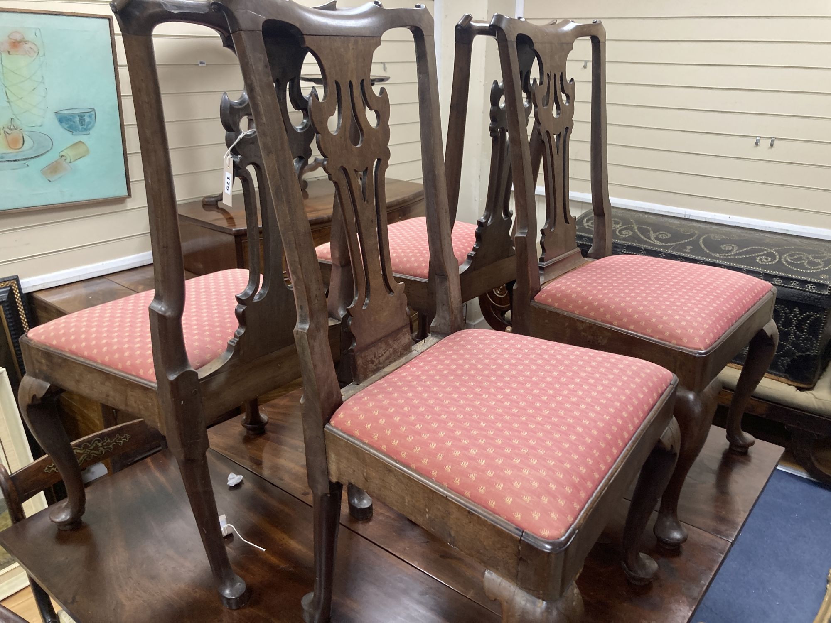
Input: Please work out how wide the dining chair at [607, 280] is. In metres, please.
Output: For the dining chair at [607, 280], the width is 0.45 m.
Input: Compare the real-world size of the pink upholstered seat at [510, 421] and the dining chair at [607, 280]. Which is larger?
Output: Going by longest dimension, the larger of the pink upholstered seat at [510, 421] and the dining chair at [607, 280] is the dining chair.
Input: Give me the direct distance from the pink upholstered seat at [510, 421] to the dining chair at [607, 280]. In metres, please.
Output: The estimated distance from the dining chair at [607, 280] to the pink upholstered seat at [510, 421] is 0.58 m.
Input: Which one is more in the foreground, the pink upholstered seat at [510, 421] or the dining chair at [607, 280]?
Output: Comparing the pink upholstered seat at [510, 421] and the dining chair at [607, 280], the smaller distance from the camera belongs to the pink upholstered seat.
